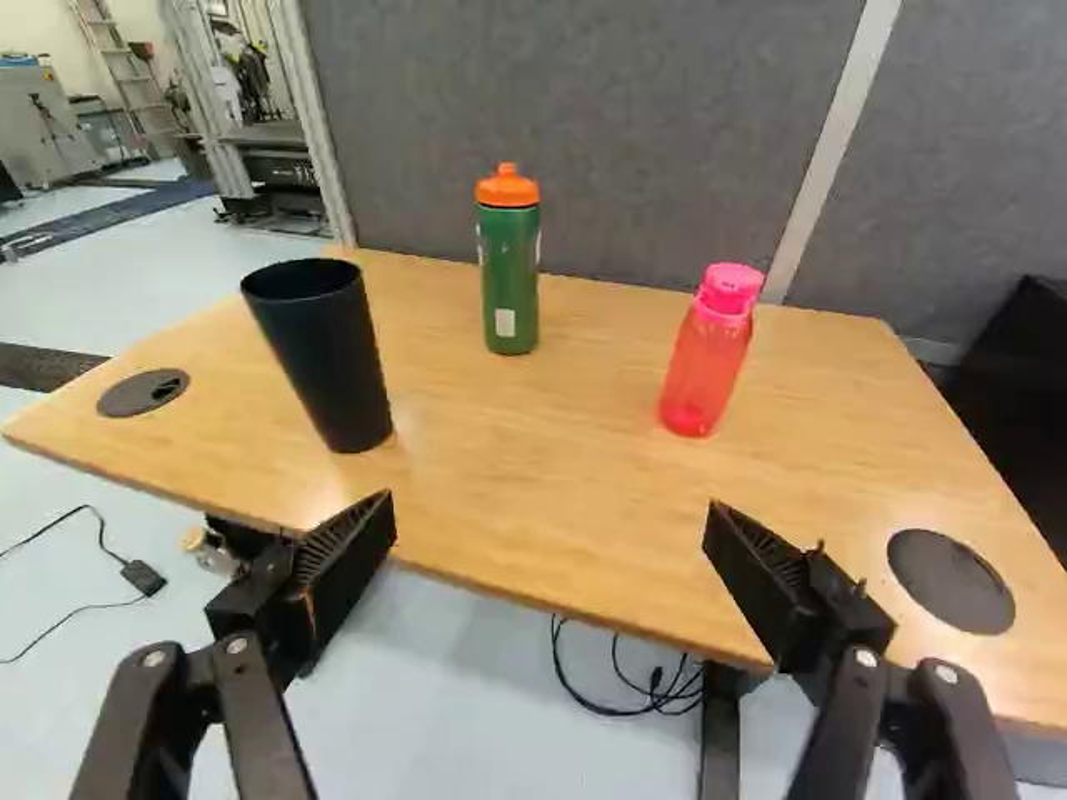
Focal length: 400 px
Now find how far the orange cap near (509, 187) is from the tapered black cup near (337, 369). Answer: The actual distance between the tapered black cup near (337, 369) and the orange cap near (509, 187) is close to 10.2 inches.
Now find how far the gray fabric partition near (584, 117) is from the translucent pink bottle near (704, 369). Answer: The actual distance between the translucent pink bottle near (704, 369) and the gray fabric partition near (584, 117) is close to 19.8 inches.
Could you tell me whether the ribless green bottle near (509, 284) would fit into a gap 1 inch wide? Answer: no
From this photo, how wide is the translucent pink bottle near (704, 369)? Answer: Edge to edge, the translucent pink bottle near (704, 369) spans 2.5 inches.
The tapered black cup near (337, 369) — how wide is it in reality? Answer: The real-world width of the tapered black cup near (337, 369) is close to 3.1 inches.
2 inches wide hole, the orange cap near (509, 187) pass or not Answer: no
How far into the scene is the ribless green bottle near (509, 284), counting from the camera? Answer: The ribless green bottle near (509, 284) lies at roughly 18.8 inches from the camera.
